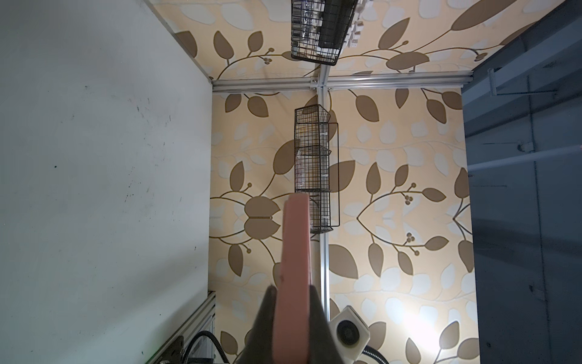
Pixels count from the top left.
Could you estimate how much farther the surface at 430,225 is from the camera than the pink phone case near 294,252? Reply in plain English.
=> With the pink phone case near 294,252 set to zero depth, the surface at 430,225 sits at 652 mm.
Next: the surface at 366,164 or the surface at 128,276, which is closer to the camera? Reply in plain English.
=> The nearer to the camera, of the surface at 366,164 and the surface at 128,276, is the surface at 128,276.
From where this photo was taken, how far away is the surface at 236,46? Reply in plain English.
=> Along the camera's viewing axis, the surface at 236,46 is 611 mm out.
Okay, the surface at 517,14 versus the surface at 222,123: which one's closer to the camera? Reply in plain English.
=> Out of the surface at 517,14 and the surface at 222,123, closest to the camera is the surface at 517,14.
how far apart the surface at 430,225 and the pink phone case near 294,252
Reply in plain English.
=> Between the surface at 430,225 and the pink phone case near 294,252, the distance is 833 mm.
